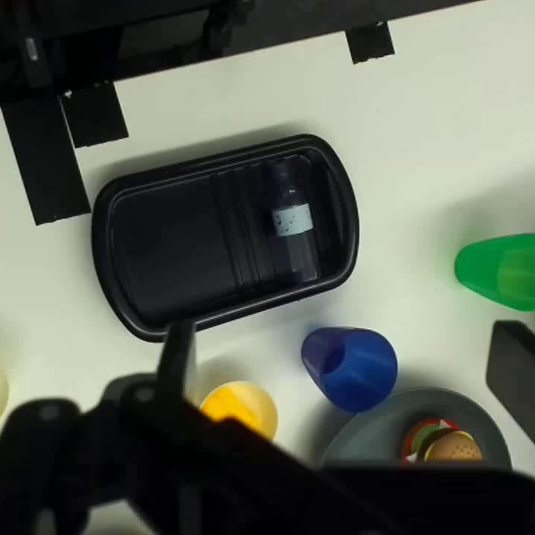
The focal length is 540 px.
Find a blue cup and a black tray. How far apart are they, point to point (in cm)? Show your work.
Blue cup: at (349, 359), depth ≈ 49.2 cm
Black tray: at (181, 225), depth ≈ 51.9 cm
Difference in the image plane ≈ 19.7 cm
Depth difference = 51.9 - 49.2 = 2.7 cm
Total distance = sqrt(difference in the image plane^2 + depth difference^2) = sqrt(19.7^2 + 2.7^2) = 19.9 cm
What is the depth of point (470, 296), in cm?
61.8
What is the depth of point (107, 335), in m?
0.513
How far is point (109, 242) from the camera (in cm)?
48.5
